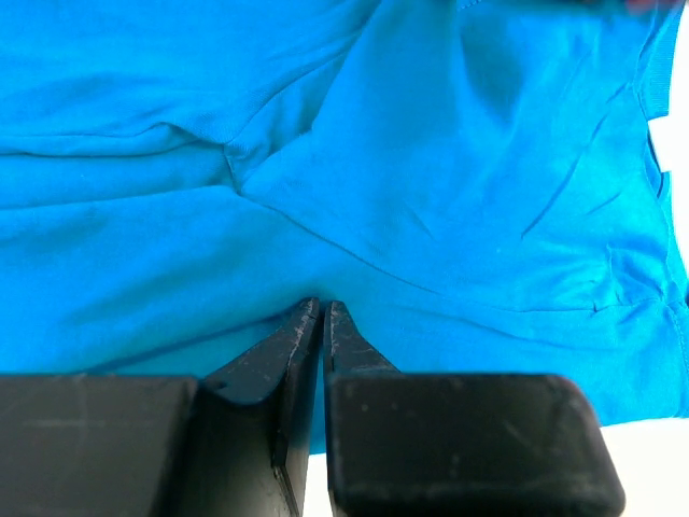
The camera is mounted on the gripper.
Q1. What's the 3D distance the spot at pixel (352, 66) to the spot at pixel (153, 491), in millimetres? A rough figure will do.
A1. 143 millimeters

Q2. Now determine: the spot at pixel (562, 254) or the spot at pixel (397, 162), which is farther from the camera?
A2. The spot at pixel (562, 254) lies farther out.

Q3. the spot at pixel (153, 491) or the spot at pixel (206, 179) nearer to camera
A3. The closer one is the spot at pixel (153, 491).

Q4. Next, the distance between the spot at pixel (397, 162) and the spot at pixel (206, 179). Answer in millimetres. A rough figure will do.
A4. About 67 millimeters, straight-line.

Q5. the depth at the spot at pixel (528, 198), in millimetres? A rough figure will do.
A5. Estimated at 179 millimeters.

